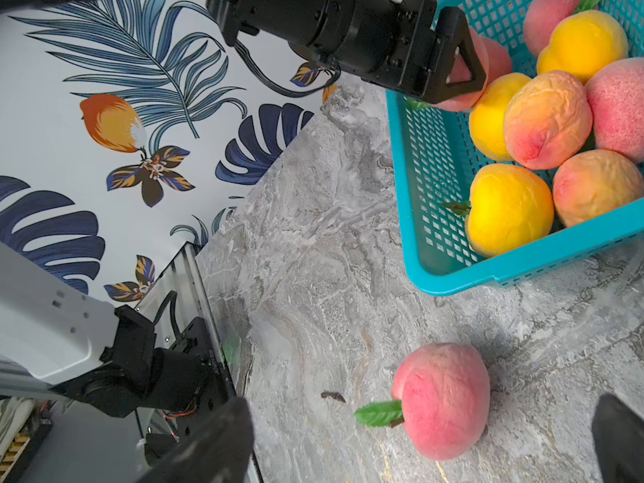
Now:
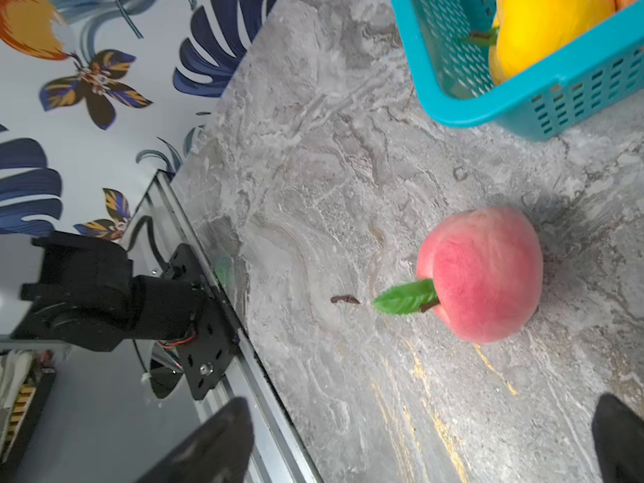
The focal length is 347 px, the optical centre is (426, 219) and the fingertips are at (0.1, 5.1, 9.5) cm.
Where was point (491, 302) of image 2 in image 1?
[441, 430]
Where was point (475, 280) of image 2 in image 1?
[431, 411]
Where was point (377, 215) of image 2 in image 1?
[369, 323]
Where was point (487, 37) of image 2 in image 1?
[464, 209]
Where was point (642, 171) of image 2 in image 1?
[572, 328]
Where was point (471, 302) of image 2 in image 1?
[426, 428]
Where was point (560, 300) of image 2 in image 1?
[505, 427]
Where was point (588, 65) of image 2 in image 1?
[517, 272]
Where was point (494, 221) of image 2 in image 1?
[451, 362]
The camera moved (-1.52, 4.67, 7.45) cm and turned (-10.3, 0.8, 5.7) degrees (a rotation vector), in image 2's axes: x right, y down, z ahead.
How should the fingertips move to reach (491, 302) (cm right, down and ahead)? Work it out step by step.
Match in image 1: (441, 430)
Lens distortion: small, but non-square pixels can throw off triangulation
Depth by eye ≈ 17.3 cm
Right of the camera ≈ 3.2 cm
Down from the camera ≈ 3.9 cm
From the fingertips = (right, down, depth) − fingertips = (3.2, 3.9, 17.3) − (0.1, 5.1, 9.5) = (3.1, -1.2, 7.8) cm
Between the fingers? no
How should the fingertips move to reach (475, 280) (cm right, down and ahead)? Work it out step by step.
Match in image 1: (431, 411)
Lens distortion: small, but non-square pixels can throw off triangulation
Depth by eye ≈ 17.3 cm
Right of the camera ≈ 2.5 cm
Down from the camera ≈ 2.9 cm
From the fingertips = (right, down, depth) − fingertips = (2.5, 2.9, 17.3) − (0.1, 5.1, 9.5) = (2.4, -2.2, 7.8) cm
Between the fingers? no
